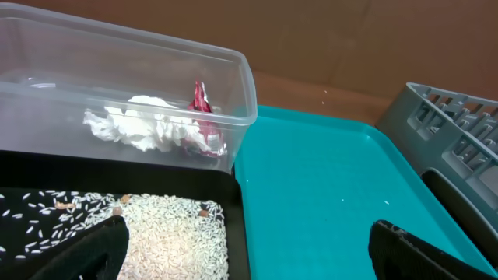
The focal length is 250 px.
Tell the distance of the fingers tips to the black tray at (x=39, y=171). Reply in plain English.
Right now, the black tray at (x=39, y=171) is 24.1 cm from the gripper tips.

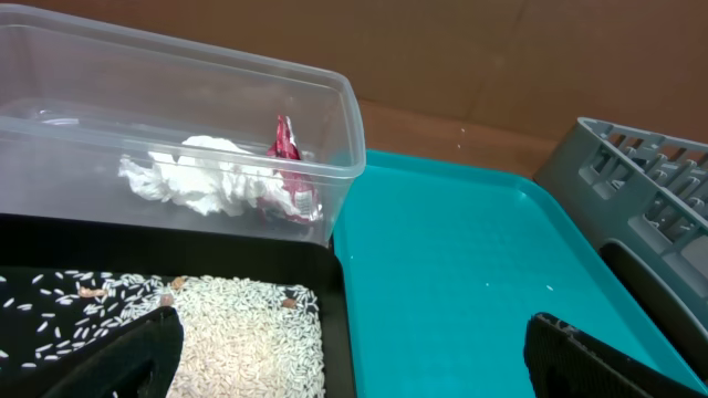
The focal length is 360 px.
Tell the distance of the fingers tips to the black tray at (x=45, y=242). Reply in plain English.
Right now, the black tray at (x=45, y=242) is 24.5 cm from the gripper tips.

